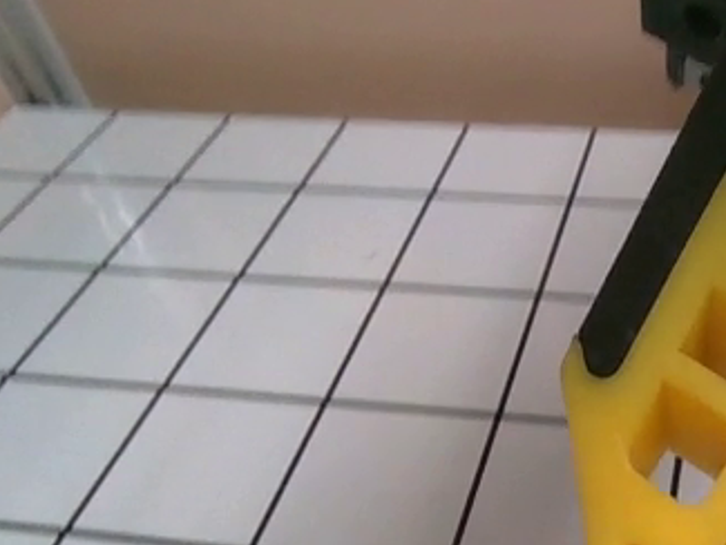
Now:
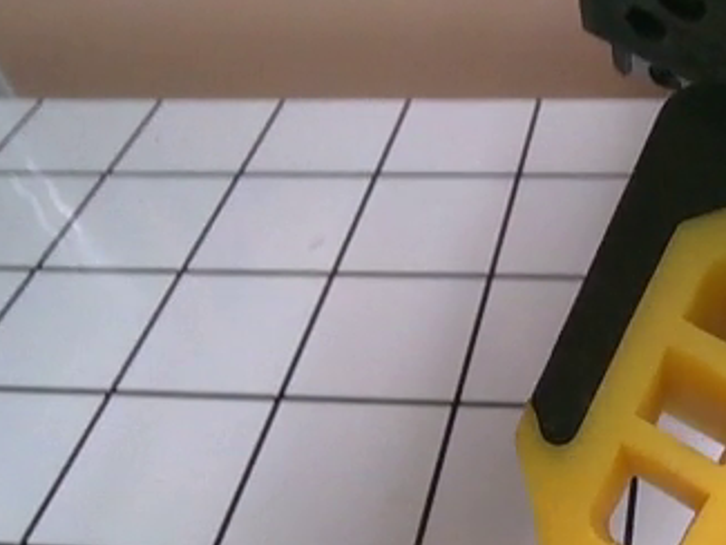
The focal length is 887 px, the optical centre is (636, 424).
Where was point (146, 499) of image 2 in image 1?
[190, 492]
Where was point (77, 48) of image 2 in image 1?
[153, 65]
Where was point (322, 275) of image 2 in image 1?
[375, 286]
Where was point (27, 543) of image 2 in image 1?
[72, 529]
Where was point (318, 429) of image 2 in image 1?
[362, 434]
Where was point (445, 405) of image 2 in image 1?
[488, 416]
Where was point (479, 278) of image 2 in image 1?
[527, 296]
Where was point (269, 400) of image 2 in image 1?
[315, 404]
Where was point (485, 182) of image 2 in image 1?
[538, 205]
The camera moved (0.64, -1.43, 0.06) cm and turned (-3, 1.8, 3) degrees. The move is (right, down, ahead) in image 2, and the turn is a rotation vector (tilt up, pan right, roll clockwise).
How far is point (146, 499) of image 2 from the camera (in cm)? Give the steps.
In image 1: (190, 492)
Lens distortion: small
With the camera's turn undone = (190, 492) rotated by (3, -1.8, -3) degrees = (159, 470)
Parallax in y = 470 - 499 = -29 px
Pixels from centre = 470 - 424 = 46 px
Depth = (focal length * move down - pixels from centre * move ahead) / parallax = (887 * (-1.43) - 46 * 0.06) / (-29) = (-1268.41 - 2.76) / (-29) = -1271.17 / (-29) = 43.8 cm
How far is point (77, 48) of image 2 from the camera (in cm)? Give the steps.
In image 1: (153, 65)
Lens distortion: too large to triangulate
Depth: about 72.4 cm
